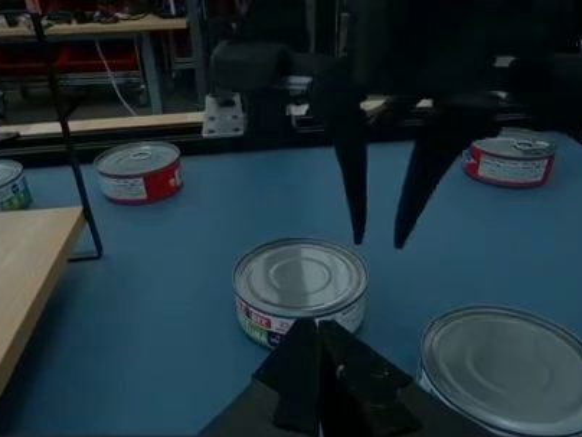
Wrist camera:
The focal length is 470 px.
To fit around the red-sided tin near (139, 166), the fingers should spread 0.075 m.
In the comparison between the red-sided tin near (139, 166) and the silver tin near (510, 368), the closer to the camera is the silver tin.
